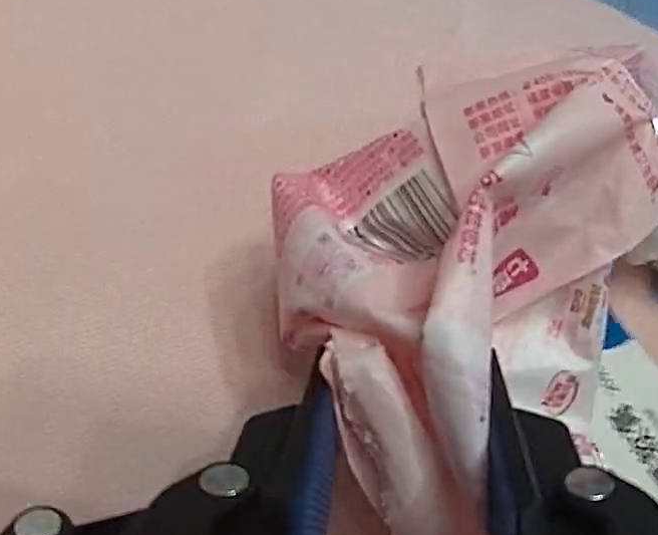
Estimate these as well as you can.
the pink printed wrapper located at x=427, y=330 depth from viewpoint (centimeters) = 10
measured distance point x=624, y=439 to the pink printed wrapper located at x=427, y=330 (centimeters) = 9
depth separation point x=577, y=306 to point x=283, y=367 (centimeters) = 4
farther from viewpoint point x=624, y=439 vs point x=366, y=369 = point x=624, y=439
depth at point x=304, y=199 (centimeters) = 13
distant one of point x=166, y=239, point x=254, y=104 = point x=254, y=104
est. distance point x=254, y=104 to point x=166, y=239 (centimeters) = 6
Euclidean distance point x=283, y=367 to point x=366, y=369 (centimeters) = 6
